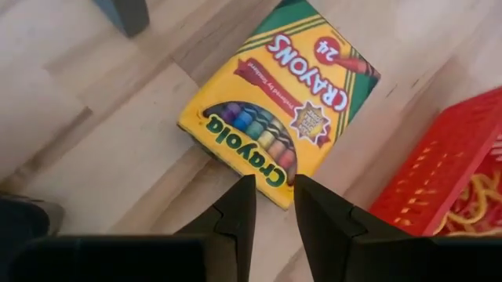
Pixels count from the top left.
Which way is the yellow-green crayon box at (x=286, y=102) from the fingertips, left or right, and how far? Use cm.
Right 0.7 cm.
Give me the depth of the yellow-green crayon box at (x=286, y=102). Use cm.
~13.3 cm.
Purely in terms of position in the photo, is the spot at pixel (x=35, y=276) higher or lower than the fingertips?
Lower.
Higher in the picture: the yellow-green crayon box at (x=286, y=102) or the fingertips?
The yellow-green crayon box at (x=286, y=102).
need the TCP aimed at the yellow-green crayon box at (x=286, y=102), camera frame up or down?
Up.
